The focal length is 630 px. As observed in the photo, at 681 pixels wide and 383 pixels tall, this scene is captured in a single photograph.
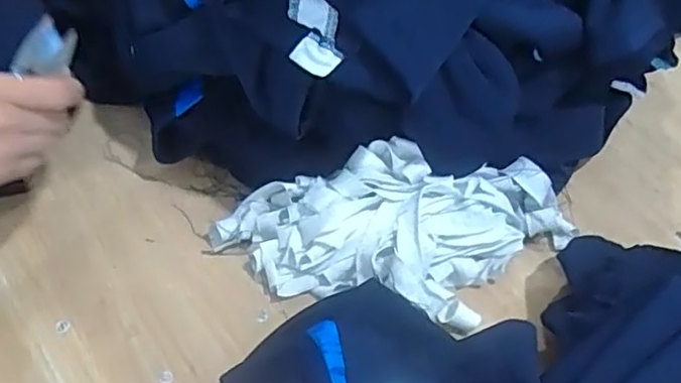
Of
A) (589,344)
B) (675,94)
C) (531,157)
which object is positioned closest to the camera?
(589,344)

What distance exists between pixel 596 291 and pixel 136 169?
400 mm

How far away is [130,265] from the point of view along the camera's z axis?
52.1cm

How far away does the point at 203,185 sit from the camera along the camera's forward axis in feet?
1.89

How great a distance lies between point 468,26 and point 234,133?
211 mm

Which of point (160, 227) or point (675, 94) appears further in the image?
point (675, 94)

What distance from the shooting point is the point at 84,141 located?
594 millimetres

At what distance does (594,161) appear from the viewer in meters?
0.62

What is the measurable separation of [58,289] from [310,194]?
0.713ft

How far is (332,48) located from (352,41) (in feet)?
0.05

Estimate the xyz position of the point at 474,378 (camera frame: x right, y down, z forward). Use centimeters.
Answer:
(9.5, 13.3, 44.5)

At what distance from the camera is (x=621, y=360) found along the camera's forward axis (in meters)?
0.38

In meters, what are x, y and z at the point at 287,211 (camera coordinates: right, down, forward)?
(-0.045, 0.017, 0.528)

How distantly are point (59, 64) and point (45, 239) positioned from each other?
0.16m

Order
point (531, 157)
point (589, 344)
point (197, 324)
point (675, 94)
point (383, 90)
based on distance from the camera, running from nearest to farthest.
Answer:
point (589, 344)
point (383, 90)
point (197, 324)
point (531, 157)
point (675, 94)

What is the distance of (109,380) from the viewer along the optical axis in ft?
1.53

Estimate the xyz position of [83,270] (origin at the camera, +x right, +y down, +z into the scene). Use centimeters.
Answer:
(-21.2, 6.5, 51.7)

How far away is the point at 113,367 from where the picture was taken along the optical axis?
1.551 feet

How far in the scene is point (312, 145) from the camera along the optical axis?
547mm

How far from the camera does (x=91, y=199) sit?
1.819 ft

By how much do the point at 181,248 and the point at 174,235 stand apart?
14 mm

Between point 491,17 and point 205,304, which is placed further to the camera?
point 205,304

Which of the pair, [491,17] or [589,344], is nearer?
[589,344]
